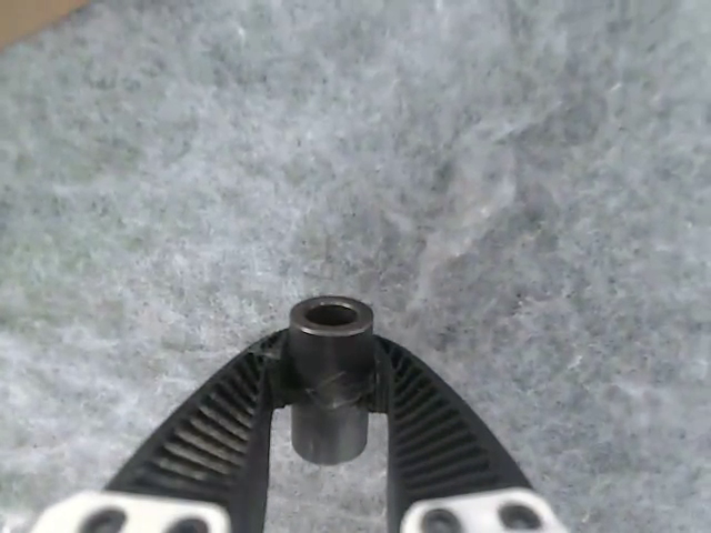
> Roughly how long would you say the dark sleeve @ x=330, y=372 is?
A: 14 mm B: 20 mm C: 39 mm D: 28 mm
C
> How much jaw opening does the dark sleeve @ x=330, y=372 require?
21 mm.
